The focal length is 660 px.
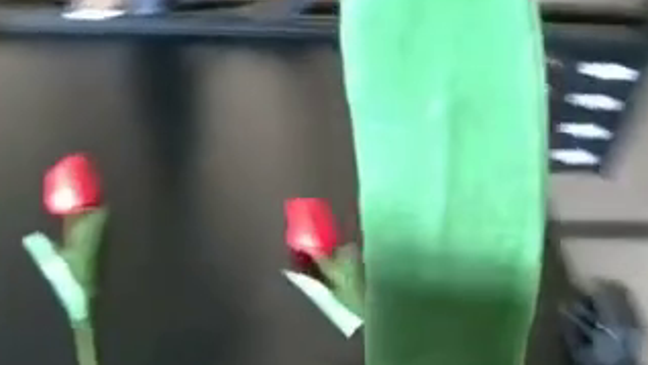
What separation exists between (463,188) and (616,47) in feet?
2.616

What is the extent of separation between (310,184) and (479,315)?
1.687ft

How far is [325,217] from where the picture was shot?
0.521 meters

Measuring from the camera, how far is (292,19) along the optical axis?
2.510ft

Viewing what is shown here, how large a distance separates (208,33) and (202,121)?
0.164m

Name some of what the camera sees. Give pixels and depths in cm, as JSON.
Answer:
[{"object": "broad leaf", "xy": [445, 178], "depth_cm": 6.9}]

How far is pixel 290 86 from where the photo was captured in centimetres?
69.9

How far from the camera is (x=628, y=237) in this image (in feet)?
5.934

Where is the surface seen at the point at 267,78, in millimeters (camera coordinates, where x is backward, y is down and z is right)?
(-707, -107, -58)

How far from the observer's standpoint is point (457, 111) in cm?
6.7

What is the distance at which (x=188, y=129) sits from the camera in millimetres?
635

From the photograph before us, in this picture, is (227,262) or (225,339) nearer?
(225,339)

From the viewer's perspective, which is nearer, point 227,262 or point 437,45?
point 437,45

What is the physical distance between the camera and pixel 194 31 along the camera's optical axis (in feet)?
2.504

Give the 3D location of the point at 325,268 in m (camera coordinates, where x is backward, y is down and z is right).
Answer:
(-0.502, 0.066, 0.001)

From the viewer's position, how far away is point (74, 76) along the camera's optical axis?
69.3 cm

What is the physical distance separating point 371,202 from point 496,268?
15 millimetres
